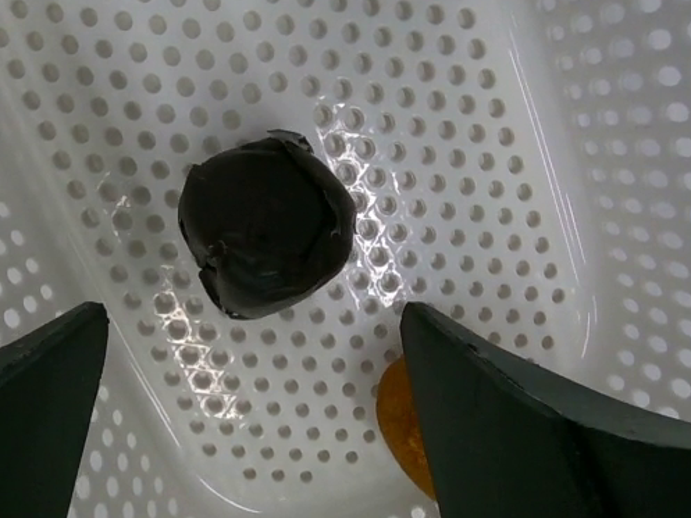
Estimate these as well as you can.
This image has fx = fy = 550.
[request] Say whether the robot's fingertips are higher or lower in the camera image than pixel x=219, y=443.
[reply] higher
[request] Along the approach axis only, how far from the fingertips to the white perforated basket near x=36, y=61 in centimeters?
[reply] 9.4 cm
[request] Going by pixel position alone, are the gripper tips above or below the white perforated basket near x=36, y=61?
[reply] below
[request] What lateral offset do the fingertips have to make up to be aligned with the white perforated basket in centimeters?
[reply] 7.9 cm left
